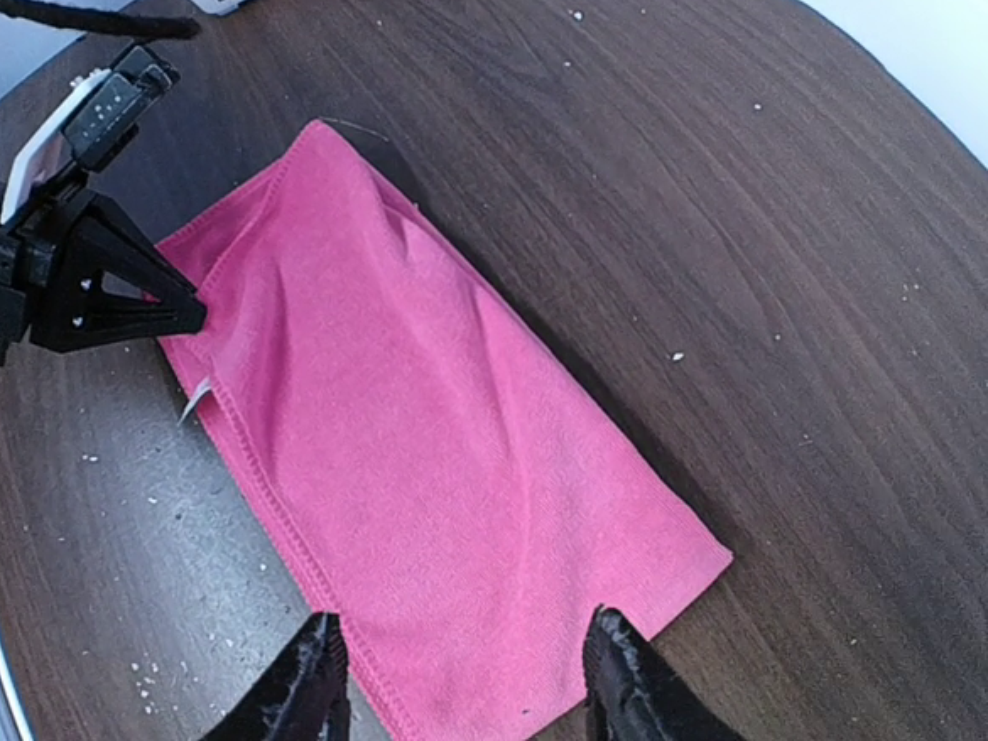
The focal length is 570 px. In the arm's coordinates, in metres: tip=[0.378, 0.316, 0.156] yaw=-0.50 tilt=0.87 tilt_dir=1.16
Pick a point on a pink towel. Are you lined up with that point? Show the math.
Pink towel: at (450, 500)
Spot straight below the gripper: (500, 612)
Gap right in the image ≈ -0.019 m
Gap up in the image ≈ 0.047 m
Image right, in the arm's axes = (cos(yaw), sin(yaw)) = (cos(-0.50), sin(-0.50)) = (0.878, -0.479)
Image up, in the arm's axes = (-sin(yaw), cos(yaw)) = (0.479, 0.878)
Move = gap right * image right + gap up * image up = -0.019 * (0.878, -0.479) + 0.047 * (0.479, 0.878) = (0.006, 0.050) m
Goal = tip + move = (0.378, 0.316) + (0.006, 0.050) = (0.384, 0.366) m
Length of the move = sqrt(0.006^2 + 0.050^2) = 0.050 m
Lined up (within 0.02 m)? 0.050 >= 0.02, so no
